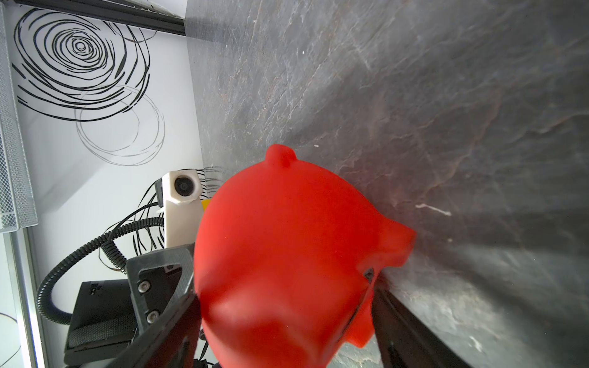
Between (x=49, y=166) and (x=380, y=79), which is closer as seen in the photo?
(x=380, y=79)

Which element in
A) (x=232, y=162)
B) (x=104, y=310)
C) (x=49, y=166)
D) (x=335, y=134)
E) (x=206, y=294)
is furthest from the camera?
(x=49, y=166)

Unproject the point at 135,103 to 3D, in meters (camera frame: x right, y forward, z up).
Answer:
(-0.436, 0.556, 0.207)

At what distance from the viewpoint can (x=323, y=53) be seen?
0.152 meters

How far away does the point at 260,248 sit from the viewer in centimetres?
8.4

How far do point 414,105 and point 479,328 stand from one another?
0.099 m

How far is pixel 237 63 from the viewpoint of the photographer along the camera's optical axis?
286mm

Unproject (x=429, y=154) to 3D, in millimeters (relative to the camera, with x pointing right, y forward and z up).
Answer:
(65, 104, 13)

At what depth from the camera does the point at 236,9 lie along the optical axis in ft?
0.875

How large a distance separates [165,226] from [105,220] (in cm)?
47.3

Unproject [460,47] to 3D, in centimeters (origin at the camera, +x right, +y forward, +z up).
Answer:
(6.8, 8.9, 5.3)

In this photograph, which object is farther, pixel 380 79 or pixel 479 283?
pixel 380 79

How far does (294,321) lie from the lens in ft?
0.252

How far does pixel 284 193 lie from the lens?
90mm

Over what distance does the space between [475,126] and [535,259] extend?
0.050 meters

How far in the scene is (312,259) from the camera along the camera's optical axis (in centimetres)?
8.1

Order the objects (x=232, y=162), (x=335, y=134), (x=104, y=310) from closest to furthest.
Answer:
(x=335, y=134)
(x=104, y=310)
(x=232, y=162)

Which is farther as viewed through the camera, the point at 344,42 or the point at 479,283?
the point at 344,42

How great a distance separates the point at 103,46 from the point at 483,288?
2.666 feet

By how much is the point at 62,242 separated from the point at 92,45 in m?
0.458

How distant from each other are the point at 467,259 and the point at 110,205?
69.5cm

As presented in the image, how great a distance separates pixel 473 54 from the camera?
86mm

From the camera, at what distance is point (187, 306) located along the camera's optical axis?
0.277 feet
